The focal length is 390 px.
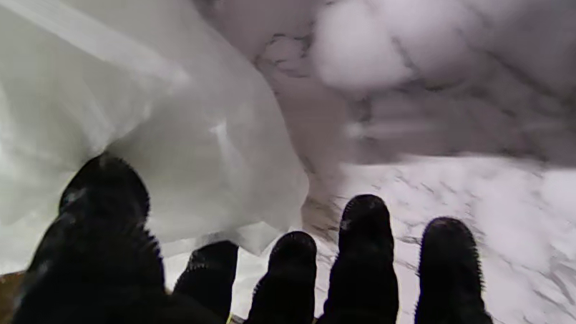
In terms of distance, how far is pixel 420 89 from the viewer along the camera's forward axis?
0.148 metres

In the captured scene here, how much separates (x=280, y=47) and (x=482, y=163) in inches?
3.76

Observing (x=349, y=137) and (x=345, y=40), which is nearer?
(x=345, y=40)

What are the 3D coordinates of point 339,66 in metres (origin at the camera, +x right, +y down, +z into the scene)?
(0.020, -0.038, 0.156)

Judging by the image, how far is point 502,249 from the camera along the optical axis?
0.213m

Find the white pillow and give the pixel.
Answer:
[22,71]

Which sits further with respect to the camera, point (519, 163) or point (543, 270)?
point (543, 270)

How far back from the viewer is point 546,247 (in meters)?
0.194

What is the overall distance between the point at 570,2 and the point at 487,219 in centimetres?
11.7

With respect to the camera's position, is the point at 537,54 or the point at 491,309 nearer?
the point at 537,54

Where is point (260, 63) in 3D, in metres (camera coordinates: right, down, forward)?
(-0.013, -0.045, 0.175)

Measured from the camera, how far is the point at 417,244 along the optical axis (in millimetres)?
251

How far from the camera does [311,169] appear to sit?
230mm

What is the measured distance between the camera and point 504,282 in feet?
0.784

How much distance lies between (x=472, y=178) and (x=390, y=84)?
6.0cm

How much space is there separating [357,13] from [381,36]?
0.039 ft

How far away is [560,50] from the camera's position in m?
0.115

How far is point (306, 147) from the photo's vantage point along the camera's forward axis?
214mm
